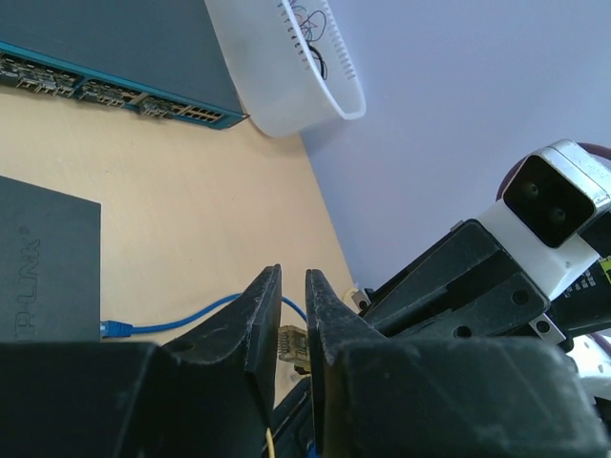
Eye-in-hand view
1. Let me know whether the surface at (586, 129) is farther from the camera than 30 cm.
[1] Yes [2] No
1
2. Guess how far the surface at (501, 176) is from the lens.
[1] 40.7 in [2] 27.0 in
2
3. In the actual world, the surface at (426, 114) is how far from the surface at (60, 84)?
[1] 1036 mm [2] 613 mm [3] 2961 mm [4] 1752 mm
2
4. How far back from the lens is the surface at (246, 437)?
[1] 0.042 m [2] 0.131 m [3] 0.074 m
3
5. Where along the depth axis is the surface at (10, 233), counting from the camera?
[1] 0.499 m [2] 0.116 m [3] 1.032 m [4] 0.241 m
4
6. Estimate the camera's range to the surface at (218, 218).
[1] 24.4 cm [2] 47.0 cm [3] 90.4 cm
2
